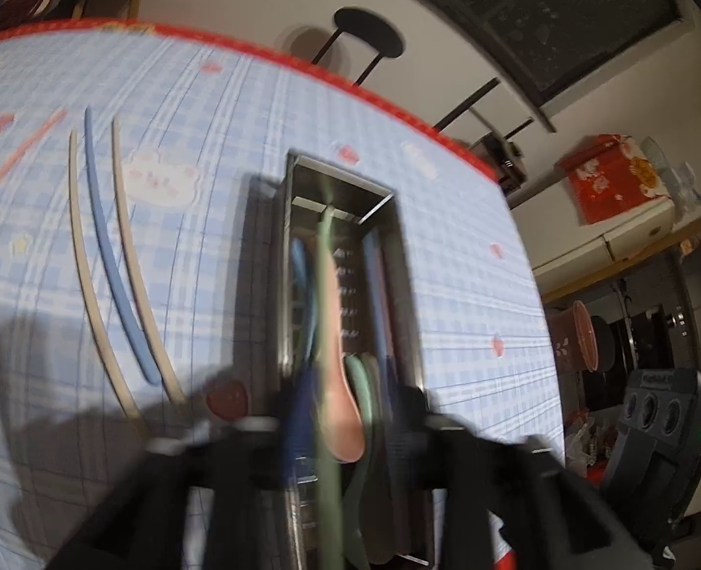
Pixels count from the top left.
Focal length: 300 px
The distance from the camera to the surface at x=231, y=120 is 222 millimeters.
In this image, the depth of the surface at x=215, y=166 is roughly 198 millimeters.
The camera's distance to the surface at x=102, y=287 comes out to 126 millimeters.
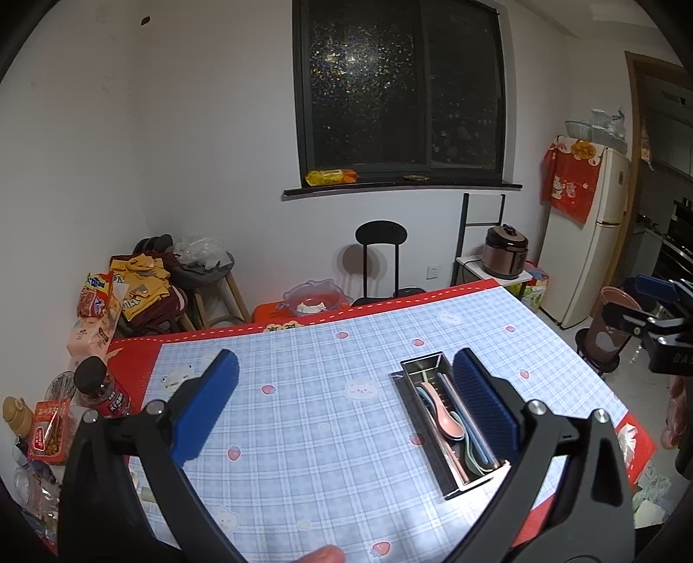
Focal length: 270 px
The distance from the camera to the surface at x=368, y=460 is 365 millimeters.
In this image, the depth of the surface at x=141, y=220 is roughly 1031 millimeters.
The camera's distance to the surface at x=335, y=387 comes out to 504 millimeters.
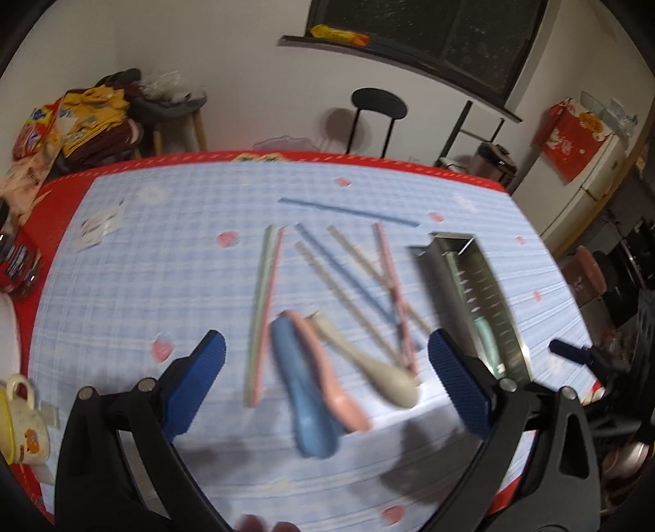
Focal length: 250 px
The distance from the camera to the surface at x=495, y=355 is 280 millimeters.
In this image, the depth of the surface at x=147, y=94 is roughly 549 millimeters.
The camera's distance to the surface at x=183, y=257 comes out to 277 millimeters.
